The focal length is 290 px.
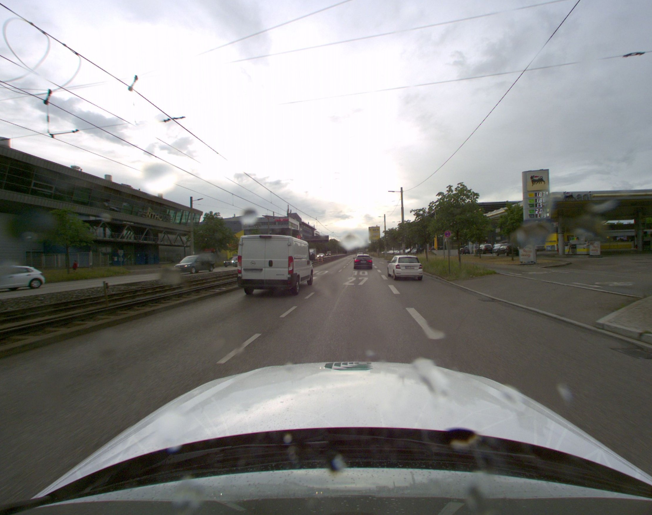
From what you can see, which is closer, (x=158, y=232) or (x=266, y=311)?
(x=266, y=311)

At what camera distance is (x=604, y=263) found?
18.1m

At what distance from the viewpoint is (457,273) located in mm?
16372

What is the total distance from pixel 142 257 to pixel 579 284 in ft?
239

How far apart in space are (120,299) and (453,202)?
18.3 m

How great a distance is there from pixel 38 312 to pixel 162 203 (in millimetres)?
66652

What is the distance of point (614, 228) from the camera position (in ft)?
148

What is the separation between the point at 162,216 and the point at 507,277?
74261 millimetres

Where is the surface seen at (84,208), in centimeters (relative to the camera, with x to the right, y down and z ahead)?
(-3959, -798, 4984)

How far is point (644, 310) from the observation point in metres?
5.80

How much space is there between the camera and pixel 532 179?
67.1 ft

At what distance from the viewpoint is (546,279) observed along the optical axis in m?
12.2

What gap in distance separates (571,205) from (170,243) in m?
74.1

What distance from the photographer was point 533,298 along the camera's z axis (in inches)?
349

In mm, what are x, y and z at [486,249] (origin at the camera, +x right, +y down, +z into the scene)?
(29351, -1381, 50182)

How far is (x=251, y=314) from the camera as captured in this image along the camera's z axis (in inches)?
297

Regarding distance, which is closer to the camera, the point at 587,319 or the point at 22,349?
the point at 22,349

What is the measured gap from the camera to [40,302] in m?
11.3

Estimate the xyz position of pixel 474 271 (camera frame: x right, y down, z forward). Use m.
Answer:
(8.81, 0.83, 16.31)

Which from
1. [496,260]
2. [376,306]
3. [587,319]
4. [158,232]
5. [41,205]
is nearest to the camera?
[587,319]

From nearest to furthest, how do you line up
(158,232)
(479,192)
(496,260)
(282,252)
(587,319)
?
(587,319)
(282,252)
(479,192)
(496,260)
(158,232)

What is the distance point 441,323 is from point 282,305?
15.3 feet

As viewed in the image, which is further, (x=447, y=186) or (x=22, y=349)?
(x=447, y=186)
